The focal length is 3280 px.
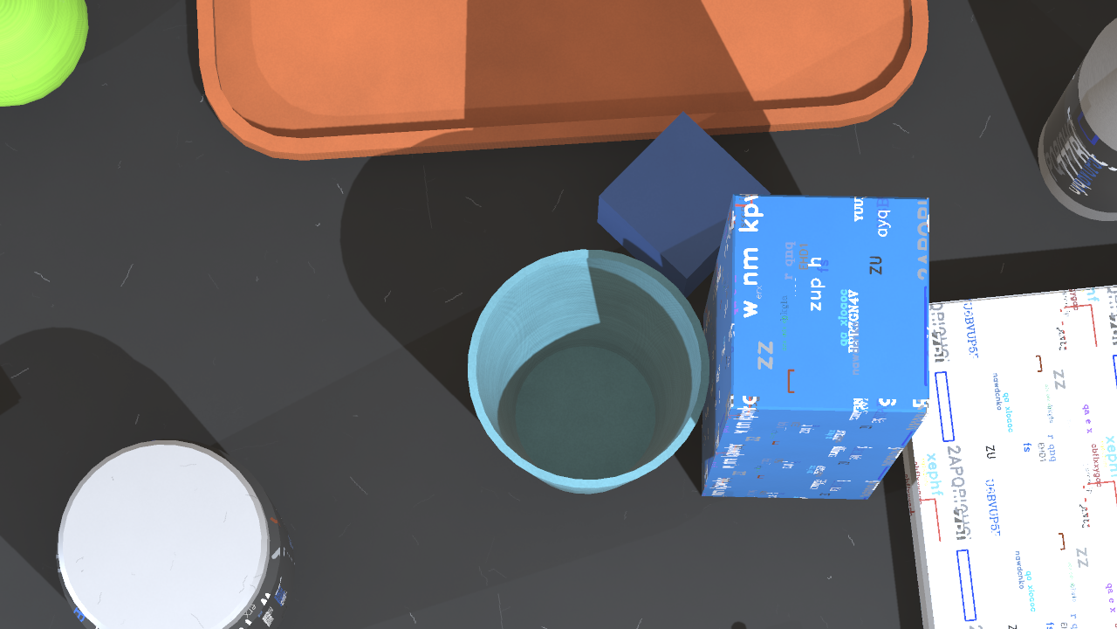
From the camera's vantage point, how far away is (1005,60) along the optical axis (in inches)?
51.45

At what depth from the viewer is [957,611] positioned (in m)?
1.230

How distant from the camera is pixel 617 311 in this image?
1232mm

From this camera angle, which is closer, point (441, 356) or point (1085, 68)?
point (1085, 68)

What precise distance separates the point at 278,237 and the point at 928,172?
0.258 m

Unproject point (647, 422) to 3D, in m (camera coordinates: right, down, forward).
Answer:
(0.035, 0.042, 1.275)

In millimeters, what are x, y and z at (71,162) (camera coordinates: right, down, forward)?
(-193, -60, 1298)

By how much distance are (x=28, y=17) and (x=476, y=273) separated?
20.0 cm

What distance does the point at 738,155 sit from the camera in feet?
4.263

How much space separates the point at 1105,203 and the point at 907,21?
0.363 feet

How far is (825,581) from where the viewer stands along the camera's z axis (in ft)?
4.158

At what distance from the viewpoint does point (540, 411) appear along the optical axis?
1.276m

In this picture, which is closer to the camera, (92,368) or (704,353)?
(704,353)

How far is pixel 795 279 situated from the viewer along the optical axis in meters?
1.073

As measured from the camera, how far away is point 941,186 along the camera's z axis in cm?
129.7

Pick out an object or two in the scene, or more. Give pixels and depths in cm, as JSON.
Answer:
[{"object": "jar", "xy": [174, 542], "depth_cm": 117.4}, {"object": "block", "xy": [676, 203], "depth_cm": 124.8}]

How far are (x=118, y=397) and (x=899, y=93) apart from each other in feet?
1.079
